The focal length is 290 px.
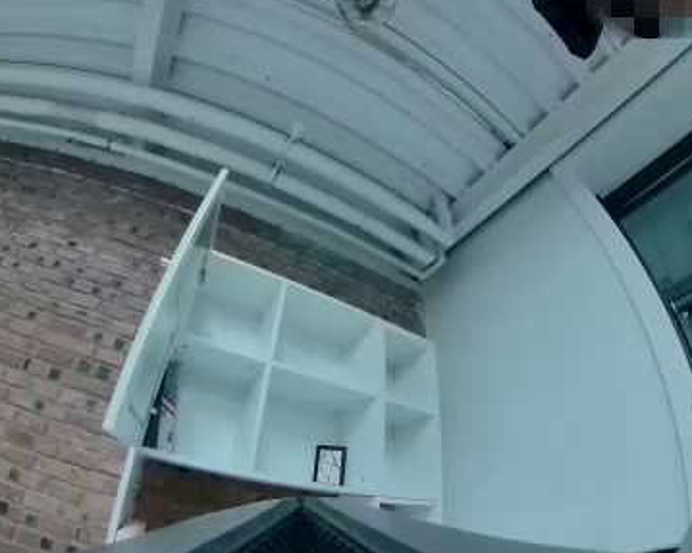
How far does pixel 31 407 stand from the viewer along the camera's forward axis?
1.676 feet

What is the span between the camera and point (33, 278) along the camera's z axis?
0.734m

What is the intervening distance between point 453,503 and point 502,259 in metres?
1.262

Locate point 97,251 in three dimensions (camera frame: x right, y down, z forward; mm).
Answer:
(-984, -162, 948)

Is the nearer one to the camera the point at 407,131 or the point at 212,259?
the point at 212,259

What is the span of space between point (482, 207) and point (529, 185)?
29.6 cm

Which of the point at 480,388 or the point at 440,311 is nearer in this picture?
the point at 480,388

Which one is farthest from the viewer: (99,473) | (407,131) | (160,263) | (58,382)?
(407,131)

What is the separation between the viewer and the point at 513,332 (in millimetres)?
1312

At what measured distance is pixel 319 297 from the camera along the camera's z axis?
1042 mm

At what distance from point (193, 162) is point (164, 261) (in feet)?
1.885

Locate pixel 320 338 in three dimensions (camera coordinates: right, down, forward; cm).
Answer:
(-10.3, 25.9, 121.6)

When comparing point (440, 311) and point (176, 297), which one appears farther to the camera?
point (440, 311)

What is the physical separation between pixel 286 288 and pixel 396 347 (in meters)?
0.557

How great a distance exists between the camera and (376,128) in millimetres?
1623

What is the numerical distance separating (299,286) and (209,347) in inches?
15.53

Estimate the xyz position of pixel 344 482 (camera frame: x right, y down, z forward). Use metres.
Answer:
(0.017, 0.684, 0.819)

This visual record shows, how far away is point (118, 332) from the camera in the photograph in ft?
2.698

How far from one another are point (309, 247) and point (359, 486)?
1.244 meters

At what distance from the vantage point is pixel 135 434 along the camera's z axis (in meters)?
0.409

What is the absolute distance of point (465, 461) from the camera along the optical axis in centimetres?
114.7

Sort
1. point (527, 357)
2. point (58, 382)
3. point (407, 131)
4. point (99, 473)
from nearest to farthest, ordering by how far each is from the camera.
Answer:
point (99, 473) → point (58, 382) → point (527, 357) → point (407, 131)

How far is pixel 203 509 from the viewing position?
2.066 ft
